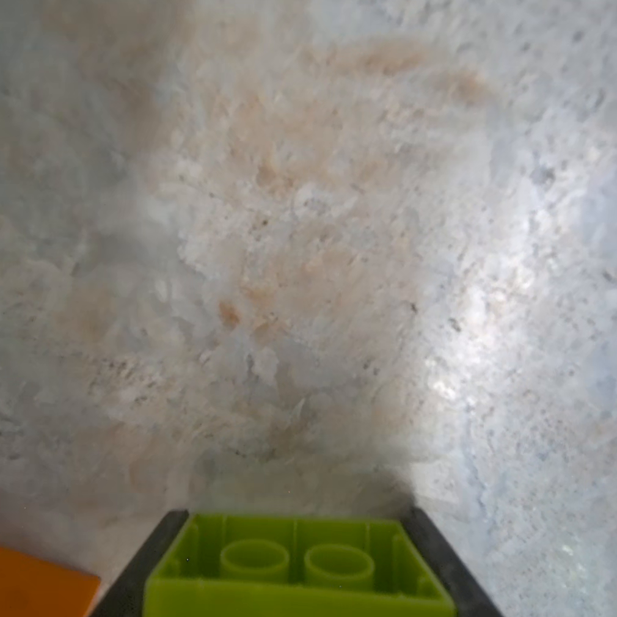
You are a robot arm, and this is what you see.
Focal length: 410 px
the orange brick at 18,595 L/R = left
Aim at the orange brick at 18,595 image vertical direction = down
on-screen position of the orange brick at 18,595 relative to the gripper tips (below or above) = below
